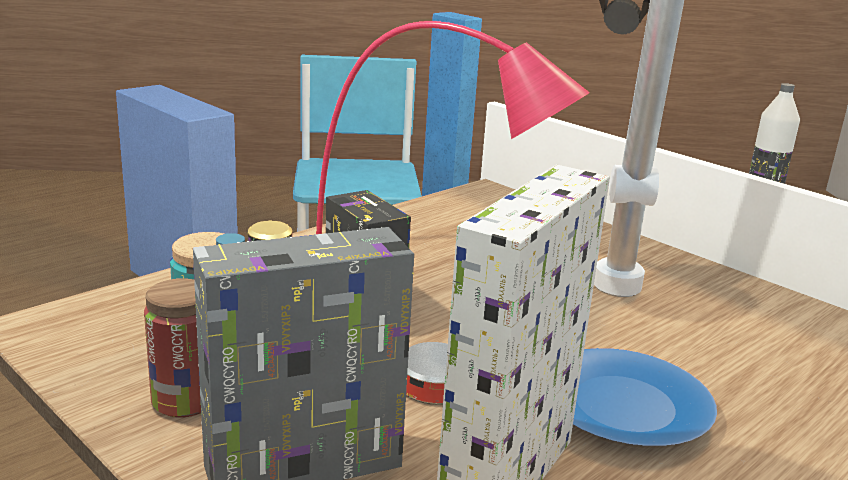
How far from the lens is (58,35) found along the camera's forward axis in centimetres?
406.6

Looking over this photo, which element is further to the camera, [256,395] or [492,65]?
[492,65]

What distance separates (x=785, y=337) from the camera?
1.137 m

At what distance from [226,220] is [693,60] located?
2.647m

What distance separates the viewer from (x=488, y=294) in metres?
0.653

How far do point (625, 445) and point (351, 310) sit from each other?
1.137ft

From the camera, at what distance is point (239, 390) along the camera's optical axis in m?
0.735

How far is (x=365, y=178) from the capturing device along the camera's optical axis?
308.1 cm

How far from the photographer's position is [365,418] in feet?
2.626

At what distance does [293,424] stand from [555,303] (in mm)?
258

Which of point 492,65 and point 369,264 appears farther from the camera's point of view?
point 492,65

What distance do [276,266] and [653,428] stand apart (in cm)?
46.1

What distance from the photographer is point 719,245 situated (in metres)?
1.344

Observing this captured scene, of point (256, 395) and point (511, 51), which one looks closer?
point (256, 395)

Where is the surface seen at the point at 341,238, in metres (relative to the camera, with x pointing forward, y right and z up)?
(0.772, -0.074, 0.001)

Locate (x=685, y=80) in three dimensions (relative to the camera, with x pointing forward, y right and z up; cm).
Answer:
(442.8, 134.9, 82.3)

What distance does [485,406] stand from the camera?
68.8 cm
